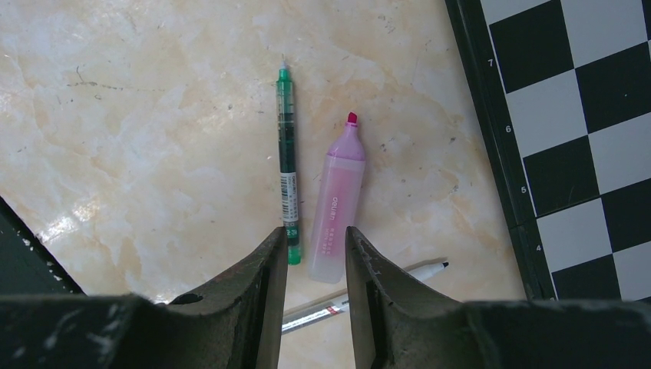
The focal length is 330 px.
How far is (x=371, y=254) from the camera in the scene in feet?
0.352

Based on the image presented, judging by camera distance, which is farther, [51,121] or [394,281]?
[51,121]

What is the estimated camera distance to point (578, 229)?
0.187 m

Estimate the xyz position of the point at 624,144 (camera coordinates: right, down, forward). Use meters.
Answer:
(0.159, -0.023, 0.175)

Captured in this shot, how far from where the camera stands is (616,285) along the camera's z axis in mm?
194

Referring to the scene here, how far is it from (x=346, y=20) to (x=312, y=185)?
3.76 inches

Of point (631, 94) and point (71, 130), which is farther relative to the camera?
point (71, 130)

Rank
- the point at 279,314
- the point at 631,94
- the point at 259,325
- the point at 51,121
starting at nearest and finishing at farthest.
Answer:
1. the point at 259,325
2. the point at 279,314
3. the point at 631,94
4. the point at 51,121

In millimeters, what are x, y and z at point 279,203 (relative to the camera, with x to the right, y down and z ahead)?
(-29, 10, 207)

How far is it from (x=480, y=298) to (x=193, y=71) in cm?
23.0

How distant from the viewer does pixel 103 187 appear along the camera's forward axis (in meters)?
0.206

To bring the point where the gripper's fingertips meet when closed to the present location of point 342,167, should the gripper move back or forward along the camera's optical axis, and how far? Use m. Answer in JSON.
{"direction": "forward", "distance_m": 0.039}

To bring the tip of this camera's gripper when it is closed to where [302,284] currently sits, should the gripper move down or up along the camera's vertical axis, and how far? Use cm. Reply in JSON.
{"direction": "down", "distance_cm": 4.4}

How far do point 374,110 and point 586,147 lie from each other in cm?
11.5

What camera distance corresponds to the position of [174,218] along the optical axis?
21.1cm

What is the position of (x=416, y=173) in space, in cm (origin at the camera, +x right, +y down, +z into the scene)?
(5.5, -0.8, 20.2)

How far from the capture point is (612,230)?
0.612 feet

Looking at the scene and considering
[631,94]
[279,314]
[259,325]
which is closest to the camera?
[259,325]

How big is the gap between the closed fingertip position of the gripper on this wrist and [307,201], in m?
0.059

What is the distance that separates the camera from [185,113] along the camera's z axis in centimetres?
19.5

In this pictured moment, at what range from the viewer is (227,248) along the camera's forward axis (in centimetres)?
21.5

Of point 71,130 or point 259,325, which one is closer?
point 259,325

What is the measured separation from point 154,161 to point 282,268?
0.432 ft

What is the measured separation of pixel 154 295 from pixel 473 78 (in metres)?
0.238

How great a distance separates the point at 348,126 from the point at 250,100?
0.059m

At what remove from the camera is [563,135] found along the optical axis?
175mm

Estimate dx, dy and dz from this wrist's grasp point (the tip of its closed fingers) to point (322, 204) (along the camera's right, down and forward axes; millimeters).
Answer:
(2, -10, 47)
